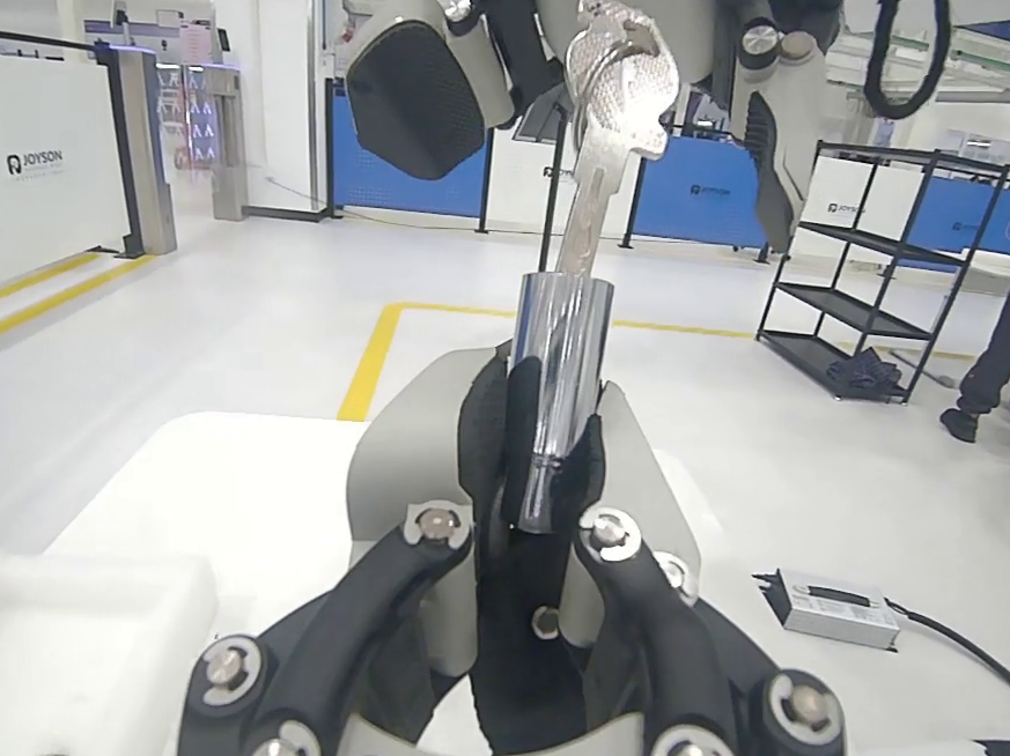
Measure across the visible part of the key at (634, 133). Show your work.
True size ≈ 1.9 cm
Edges: (574, 131), (667, 135)
Apparent size = √((667 - 574)² + (135 - 131)²) = 93 px
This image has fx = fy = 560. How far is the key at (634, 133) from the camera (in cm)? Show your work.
Distance = focal length · true size / apparent size = 560 · 1.9 / 93 = 11.4 cm
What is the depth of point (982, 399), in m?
2.263
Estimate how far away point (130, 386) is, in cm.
197.4
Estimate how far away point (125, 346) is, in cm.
229.3
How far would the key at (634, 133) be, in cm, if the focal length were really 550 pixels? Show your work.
Distance = focal length · true size / apparent size = 550 · 1.9 / 93 = 11.2 cm
